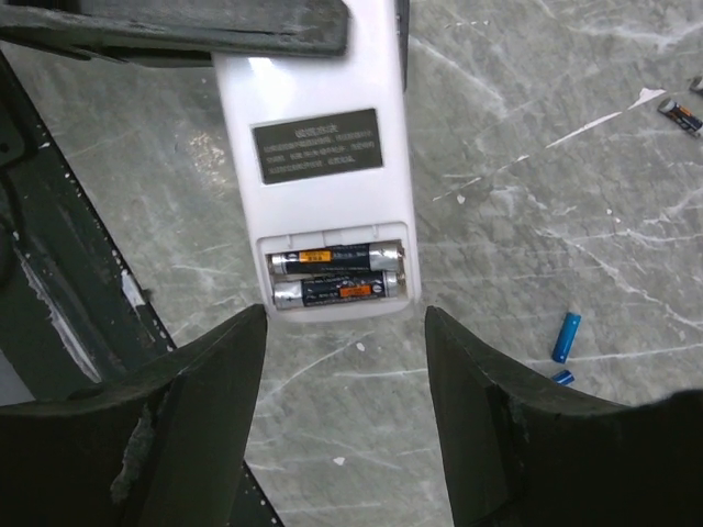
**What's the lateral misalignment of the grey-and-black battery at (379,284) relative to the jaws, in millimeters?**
12 mm to the right

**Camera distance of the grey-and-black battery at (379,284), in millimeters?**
Approx. 142 mm

